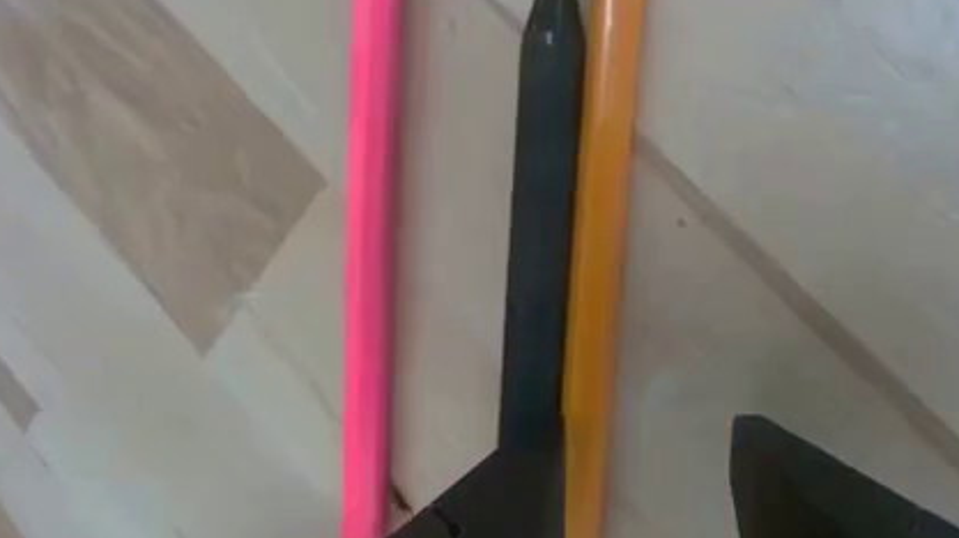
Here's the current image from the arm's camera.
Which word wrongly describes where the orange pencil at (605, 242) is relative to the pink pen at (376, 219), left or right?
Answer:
left
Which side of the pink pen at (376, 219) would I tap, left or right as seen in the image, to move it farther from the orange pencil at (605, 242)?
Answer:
right
